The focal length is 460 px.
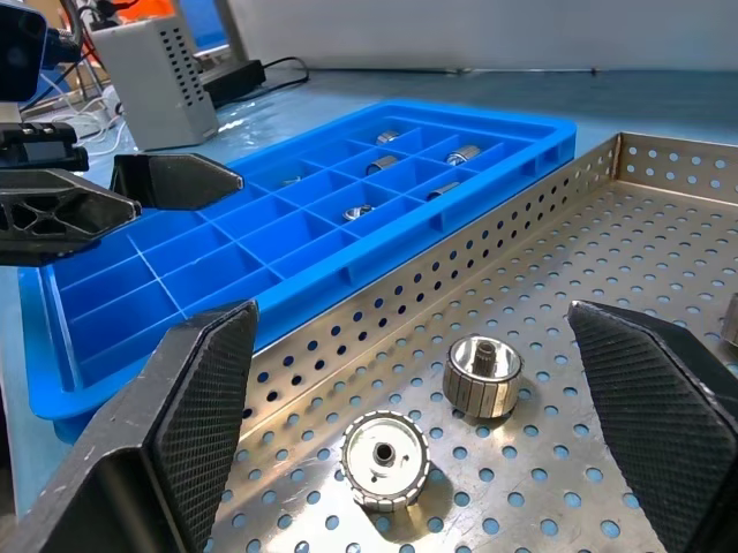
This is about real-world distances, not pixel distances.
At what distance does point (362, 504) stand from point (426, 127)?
1.167 feet

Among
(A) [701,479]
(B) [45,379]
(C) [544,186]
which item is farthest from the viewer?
(C) [544,186]

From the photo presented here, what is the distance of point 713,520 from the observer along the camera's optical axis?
6.2 cm

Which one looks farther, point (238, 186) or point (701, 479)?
point (238, 186)

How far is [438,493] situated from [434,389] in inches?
2.12

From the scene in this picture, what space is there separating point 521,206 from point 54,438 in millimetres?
299

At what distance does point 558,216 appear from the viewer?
330mm

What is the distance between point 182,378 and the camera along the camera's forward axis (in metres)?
0.067

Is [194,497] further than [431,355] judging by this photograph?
No

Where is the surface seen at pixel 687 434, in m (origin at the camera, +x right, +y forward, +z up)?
(0.047, 0.065, -0.023)

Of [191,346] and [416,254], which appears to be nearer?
[191,346]

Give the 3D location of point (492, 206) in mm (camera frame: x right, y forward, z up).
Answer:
(83, 293, 46)

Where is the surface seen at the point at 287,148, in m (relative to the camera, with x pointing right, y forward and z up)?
(-0.074, 0.429, 0.124)

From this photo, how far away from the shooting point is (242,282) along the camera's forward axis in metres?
0.273

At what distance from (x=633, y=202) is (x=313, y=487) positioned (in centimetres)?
29.4

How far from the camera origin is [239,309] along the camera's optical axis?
0.304ft

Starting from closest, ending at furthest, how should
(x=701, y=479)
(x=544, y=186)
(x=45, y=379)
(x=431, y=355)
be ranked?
1. (x=701, y=479)
2. (x=45, y=379)
3. (x=431, y=355)
4. (x=544, y=186)

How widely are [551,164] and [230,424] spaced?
0.300 meters

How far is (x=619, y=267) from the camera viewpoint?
0.885ft

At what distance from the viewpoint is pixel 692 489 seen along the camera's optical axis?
0.209 feet

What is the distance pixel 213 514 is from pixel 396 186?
329mm

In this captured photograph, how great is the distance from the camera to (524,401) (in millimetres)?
211

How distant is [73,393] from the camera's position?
18.9cm
